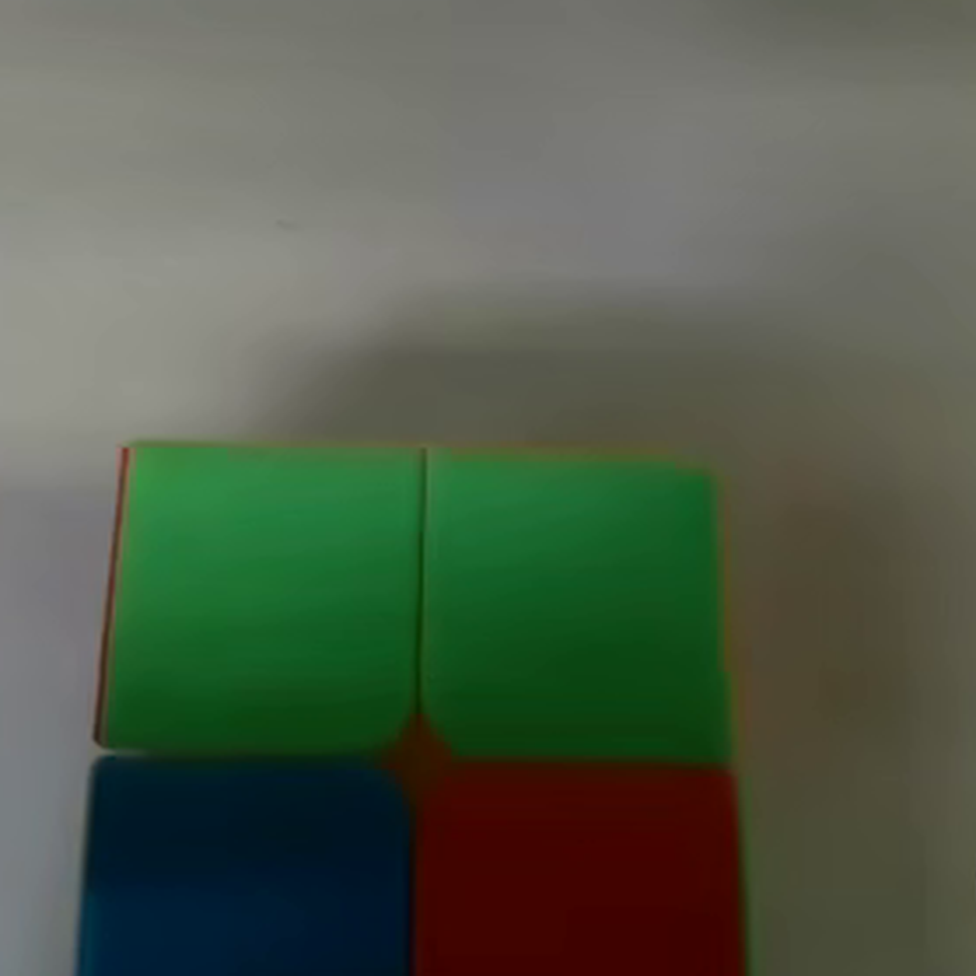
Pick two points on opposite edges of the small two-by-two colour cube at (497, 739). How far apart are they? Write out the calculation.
True size: about 5.6 cm
Endpoints: (99, 739), (729, 739)
Size in pixels = 729 - 99 = 630 px
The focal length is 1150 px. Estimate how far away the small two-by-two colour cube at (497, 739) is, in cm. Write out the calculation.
Depth = focal length * true size / size in pixels = 1150 * 5.6 / 630 = 10.2 cm
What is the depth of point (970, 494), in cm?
16.2
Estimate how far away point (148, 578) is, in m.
0.104
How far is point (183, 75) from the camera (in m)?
0.176
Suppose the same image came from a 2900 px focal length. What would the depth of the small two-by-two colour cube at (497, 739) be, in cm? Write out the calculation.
Depth = focal length * true size / size in pixels = 2900 * 5.6 / 630 = 25.8 cm
